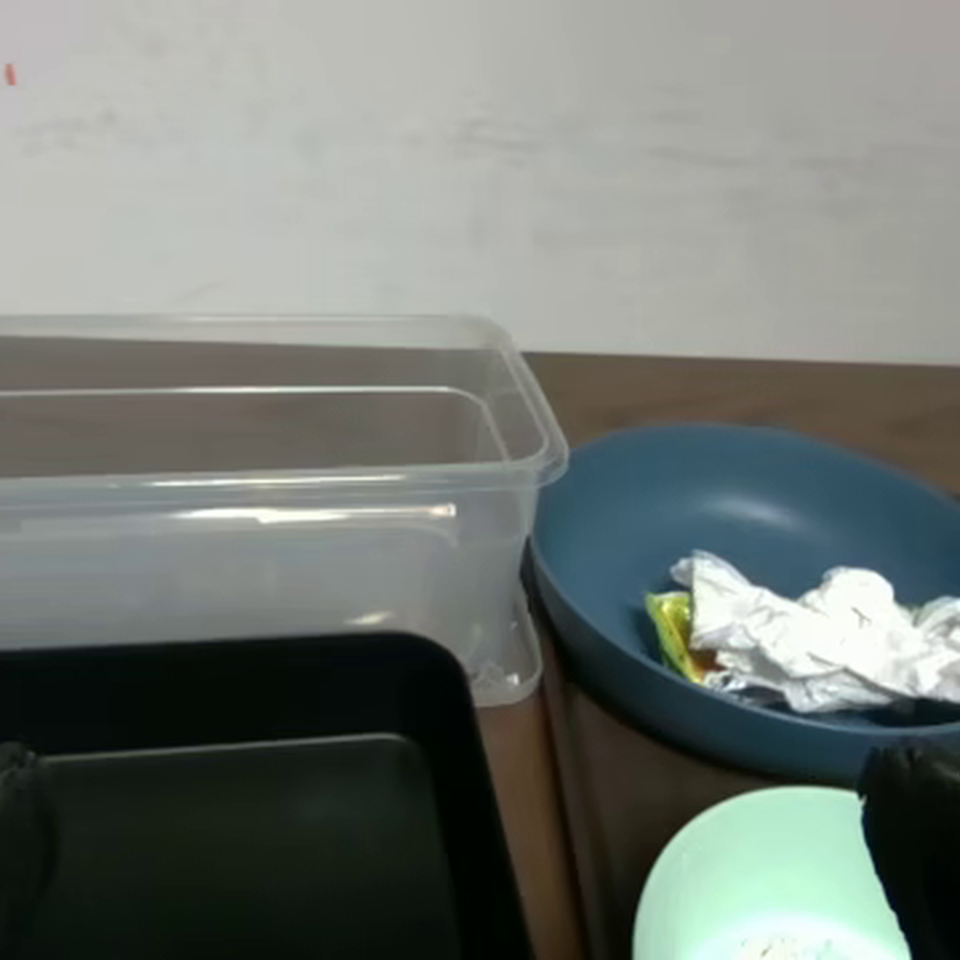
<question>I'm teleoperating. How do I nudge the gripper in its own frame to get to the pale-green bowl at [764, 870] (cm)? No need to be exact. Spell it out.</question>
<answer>right by nine centimetres, down by fourteen centimetres, forward by ten centimetres</answer>
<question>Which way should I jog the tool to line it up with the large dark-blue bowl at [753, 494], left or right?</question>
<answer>right</answer>
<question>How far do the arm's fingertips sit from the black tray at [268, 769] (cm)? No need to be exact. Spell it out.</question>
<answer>twenty-two centimetres</answer>
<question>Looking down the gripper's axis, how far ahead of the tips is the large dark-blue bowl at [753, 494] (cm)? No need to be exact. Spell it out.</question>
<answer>thirty-one centimetres</answer>
